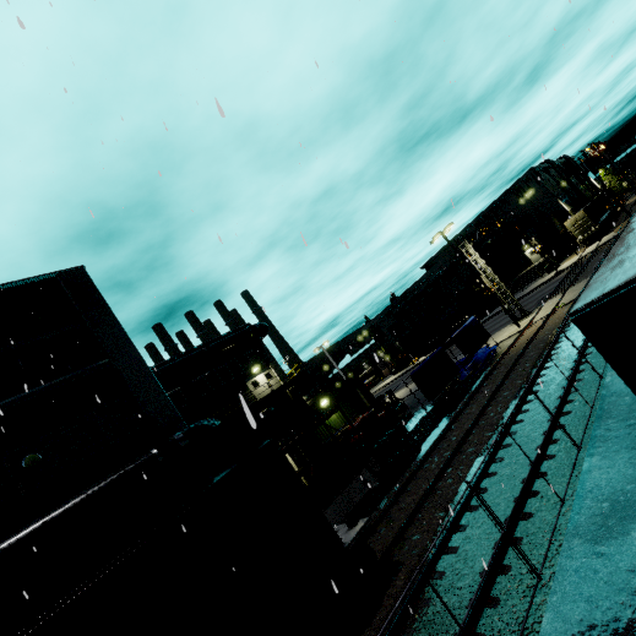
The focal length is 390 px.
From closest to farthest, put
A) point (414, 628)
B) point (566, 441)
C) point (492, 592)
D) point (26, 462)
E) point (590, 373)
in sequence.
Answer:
point (492, 592) → point (414, 628) → point (566, 441) → point (26, 462) → point (590, 373)

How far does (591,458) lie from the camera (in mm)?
9596

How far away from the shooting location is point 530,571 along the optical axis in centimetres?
718

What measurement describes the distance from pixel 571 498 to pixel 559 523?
831 millimetres

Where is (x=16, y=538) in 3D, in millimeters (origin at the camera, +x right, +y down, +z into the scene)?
(-7562, 5575, 10401)

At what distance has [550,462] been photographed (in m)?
10.2

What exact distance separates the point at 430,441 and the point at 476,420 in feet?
12.3

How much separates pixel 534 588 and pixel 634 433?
5.26 m

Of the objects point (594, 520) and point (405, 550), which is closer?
point (594, 520)

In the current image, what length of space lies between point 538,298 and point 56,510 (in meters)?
41.6

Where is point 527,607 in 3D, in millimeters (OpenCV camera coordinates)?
(3733, 5124, 6798)

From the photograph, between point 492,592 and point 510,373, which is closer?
point 492,592

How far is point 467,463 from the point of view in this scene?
14.1m

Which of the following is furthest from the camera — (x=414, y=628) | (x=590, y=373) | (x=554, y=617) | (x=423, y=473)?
(x=423, y=473)

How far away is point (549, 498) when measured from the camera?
8989mm

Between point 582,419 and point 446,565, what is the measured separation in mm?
5821

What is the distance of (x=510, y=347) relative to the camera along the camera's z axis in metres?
25.6

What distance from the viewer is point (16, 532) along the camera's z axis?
10621 mm

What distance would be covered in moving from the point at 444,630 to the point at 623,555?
3.61 metres

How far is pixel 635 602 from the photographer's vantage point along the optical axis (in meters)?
5.85

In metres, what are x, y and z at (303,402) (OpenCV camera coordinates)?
(-1.22, 7.93, 36.90)

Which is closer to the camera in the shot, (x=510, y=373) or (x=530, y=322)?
(x=510, y=373)

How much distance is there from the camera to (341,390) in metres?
29.8
